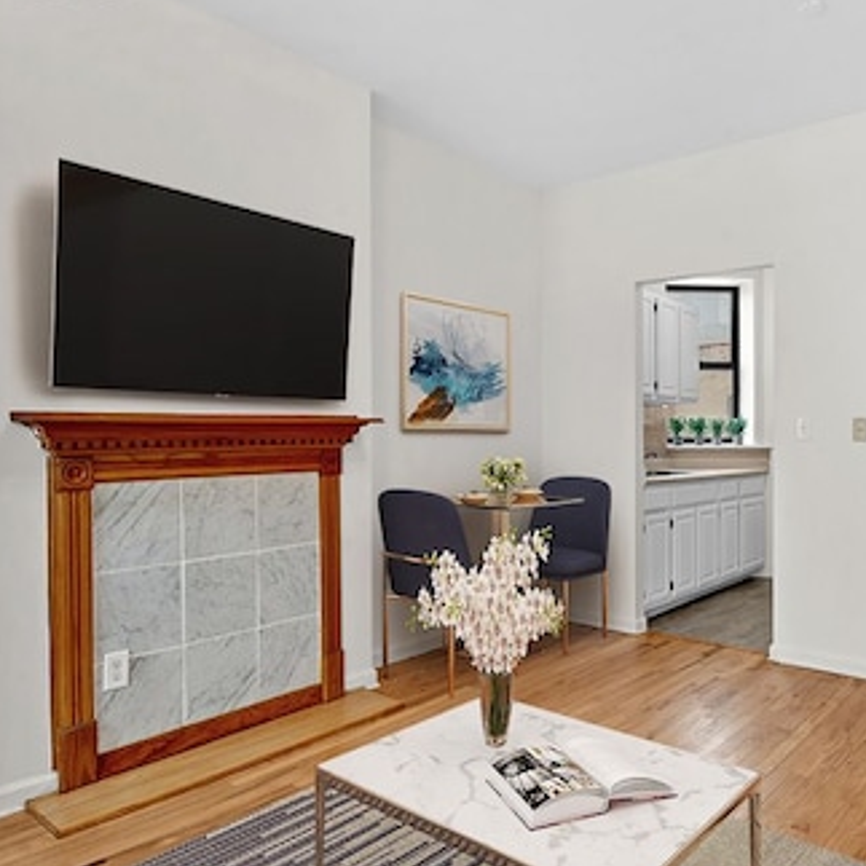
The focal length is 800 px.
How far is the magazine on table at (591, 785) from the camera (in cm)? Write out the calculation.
Opposite edges: (485, 778), (674, 796)
True span ~ 39.2 cm
Span in the image = sqrt((674 - 485)**2 + (796 - 778)**2) = 190 px
Distance = focal length * true span / span in the image = 800 * 39.2 / 190 = 165.1 cm
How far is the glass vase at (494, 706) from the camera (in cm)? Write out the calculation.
Opposite edges: (497, 673), (496, 748)
True span ~ 17.9 cm
Span in the image = sqrt((497 - 496)**2 + (748 - 673)**2) = 75 px
Distance = focal length * true span / span in the image = 800 * 17.9 / 75 = 190.9 cm
